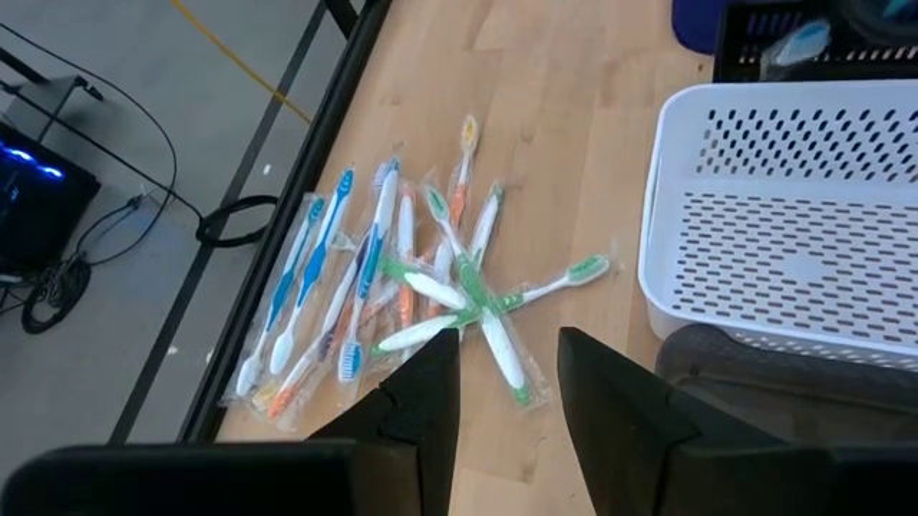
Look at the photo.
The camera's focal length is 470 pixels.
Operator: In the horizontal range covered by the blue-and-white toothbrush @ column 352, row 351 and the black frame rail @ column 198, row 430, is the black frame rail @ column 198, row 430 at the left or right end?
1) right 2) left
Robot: 2
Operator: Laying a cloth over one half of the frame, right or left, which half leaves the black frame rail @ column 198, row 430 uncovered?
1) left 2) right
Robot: 2
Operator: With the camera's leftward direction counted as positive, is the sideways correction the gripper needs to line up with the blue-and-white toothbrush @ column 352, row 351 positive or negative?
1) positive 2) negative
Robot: 1
